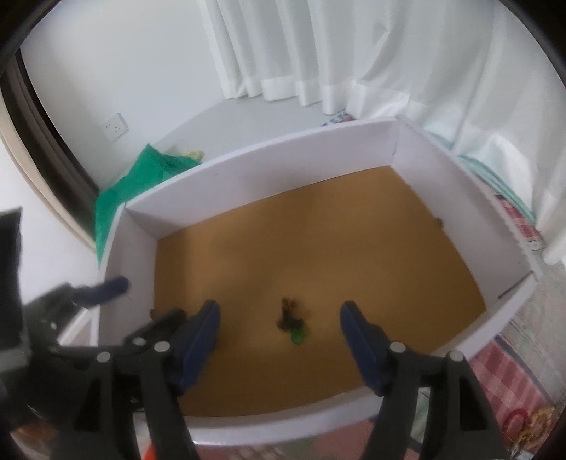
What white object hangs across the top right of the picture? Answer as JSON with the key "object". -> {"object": "curtain"}
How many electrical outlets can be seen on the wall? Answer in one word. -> One
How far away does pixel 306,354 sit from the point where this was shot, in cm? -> 20.7 cm
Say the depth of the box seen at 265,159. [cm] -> 28.1 cm
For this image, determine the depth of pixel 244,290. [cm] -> 26.3 cm
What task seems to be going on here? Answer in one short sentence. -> The gripper seems to be reaching for a small dark and green object in a white box.
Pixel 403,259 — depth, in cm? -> 24.1 cm
